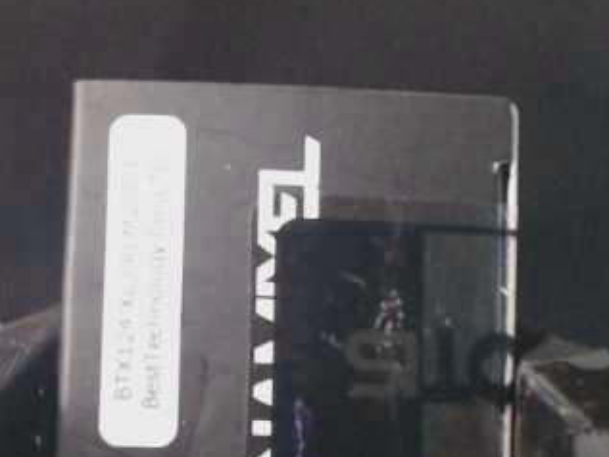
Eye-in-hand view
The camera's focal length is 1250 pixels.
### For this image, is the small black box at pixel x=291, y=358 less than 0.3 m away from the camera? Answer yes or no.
yes

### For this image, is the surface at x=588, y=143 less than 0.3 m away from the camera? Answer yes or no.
yes

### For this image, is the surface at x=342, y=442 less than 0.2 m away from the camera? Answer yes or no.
yes

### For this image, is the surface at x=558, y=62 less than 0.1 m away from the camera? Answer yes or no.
no

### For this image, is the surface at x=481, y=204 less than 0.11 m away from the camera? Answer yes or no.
no

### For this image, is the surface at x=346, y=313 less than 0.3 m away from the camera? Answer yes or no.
yes

